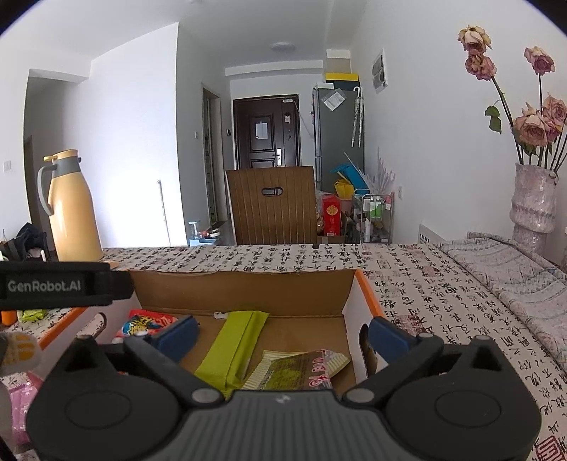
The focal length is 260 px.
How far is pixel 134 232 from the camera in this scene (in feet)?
8.97

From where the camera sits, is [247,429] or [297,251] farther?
[297,251]

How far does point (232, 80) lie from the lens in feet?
12.63

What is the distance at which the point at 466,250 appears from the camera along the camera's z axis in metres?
0.50

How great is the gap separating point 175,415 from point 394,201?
6.623 feet

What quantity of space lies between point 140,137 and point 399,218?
8.703 feet

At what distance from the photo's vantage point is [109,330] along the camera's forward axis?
278mm

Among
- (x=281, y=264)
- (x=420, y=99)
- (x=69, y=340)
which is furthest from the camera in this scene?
(x=420, y=99)

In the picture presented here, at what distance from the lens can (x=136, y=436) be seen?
0.121 feet

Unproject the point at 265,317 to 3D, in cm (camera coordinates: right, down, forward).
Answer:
(-2.4, 7.7, 32.4)

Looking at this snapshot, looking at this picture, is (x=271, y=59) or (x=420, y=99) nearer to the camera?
(x=420, y=99)

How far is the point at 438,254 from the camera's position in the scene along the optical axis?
1.748 feet

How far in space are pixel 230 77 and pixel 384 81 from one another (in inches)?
127.61

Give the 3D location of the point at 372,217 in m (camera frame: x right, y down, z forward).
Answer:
(0.632, -0.280, 1.800)

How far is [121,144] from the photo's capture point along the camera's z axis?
7.729 ft

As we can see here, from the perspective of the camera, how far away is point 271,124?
4.24 metres

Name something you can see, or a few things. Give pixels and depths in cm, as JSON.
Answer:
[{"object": "striped green-brown packet", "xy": [302, 367], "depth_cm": 22.1}, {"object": "folded cloth", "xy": [510, 270], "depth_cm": 39.5}, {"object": "red bag", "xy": [145, 323], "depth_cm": 27.8}, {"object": "green packet", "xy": [234, 348], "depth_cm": 24.9}, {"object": "box", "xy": [245, 293], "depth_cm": 33.3}]

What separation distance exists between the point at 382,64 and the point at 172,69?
81.23 inches
